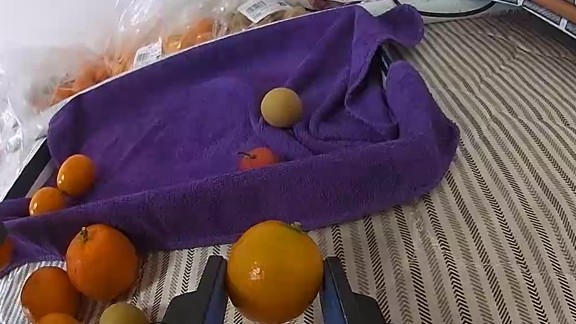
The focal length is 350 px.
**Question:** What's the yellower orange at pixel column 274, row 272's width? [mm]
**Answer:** 34

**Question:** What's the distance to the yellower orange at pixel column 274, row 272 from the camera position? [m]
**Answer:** 0.105

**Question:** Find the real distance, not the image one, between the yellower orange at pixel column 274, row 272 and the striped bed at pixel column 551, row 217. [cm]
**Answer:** 13.2

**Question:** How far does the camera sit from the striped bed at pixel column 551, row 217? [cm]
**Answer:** 12.5

